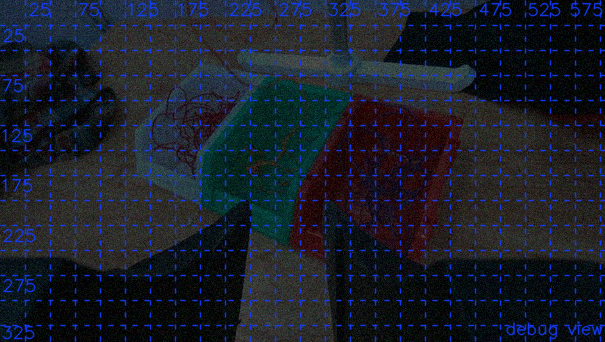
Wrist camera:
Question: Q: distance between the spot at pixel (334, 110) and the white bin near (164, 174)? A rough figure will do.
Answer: Somewhere around 23 cm.

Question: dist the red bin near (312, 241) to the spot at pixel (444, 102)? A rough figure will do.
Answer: Approximately 28 cm.

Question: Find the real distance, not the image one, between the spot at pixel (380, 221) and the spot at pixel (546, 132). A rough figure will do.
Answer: Somewhere around 23 cm.

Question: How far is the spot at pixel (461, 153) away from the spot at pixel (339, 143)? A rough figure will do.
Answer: It comes to 16 cm.

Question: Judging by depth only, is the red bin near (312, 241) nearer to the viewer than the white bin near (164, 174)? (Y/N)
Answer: Y

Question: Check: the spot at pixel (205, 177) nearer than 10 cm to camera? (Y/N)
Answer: N

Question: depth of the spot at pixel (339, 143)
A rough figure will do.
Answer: Approximately 33 cm.

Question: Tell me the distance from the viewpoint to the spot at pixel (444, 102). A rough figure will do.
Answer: 42 cm, roughly.

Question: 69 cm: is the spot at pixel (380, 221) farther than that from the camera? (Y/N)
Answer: N

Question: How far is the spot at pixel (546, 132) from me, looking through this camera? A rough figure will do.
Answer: 37 cm.

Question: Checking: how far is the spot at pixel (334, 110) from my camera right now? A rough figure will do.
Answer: That's 38 cm.

